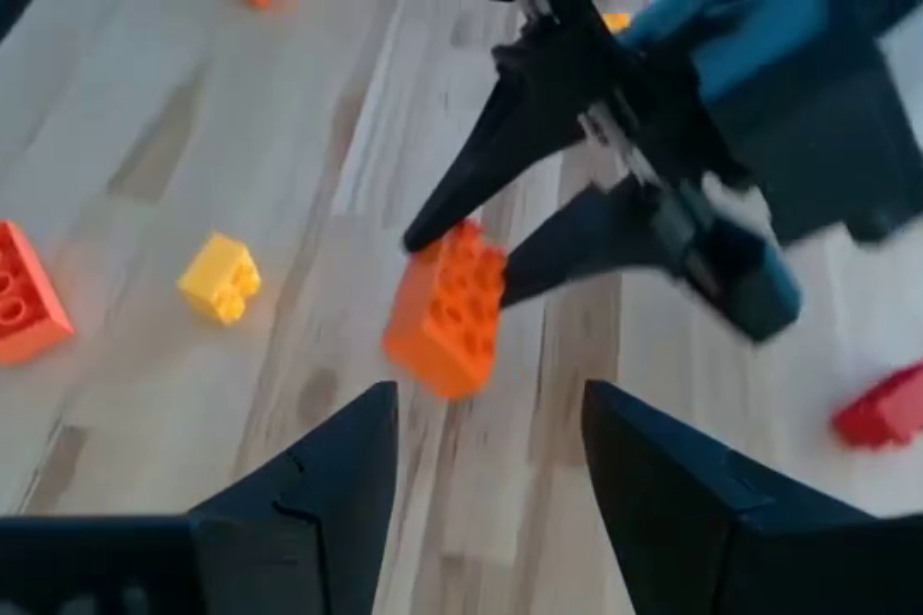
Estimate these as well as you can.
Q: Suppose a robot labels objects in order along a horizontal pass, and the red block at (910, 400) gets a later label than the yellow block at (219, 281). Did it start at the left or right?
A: left
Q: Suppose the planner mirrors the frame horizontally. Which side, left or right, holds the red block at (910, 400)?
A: left
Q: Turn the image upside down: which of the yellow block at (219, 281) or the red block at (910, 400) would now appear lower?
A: the yellow block
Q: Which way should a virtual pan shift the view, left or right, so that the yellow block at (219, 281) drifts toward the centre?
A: left
